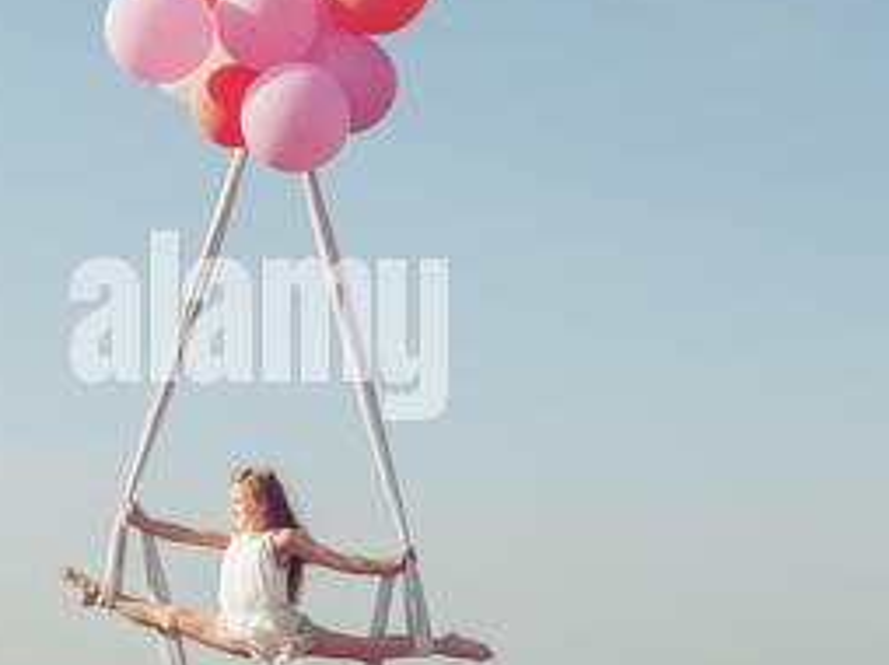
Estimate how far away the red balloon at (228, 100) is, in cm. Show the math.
Endpoints: (225, 63), (225, 149)
Actual span ≈ 30.5 cm
Span in pixels = 149 − 63 = 86 px
Focal length ≈ 1680 px
Distance from the camera = focal length × actual span ÷ span in pixels = 1680 × 30.5 ÷ 86 = 595.8 cm
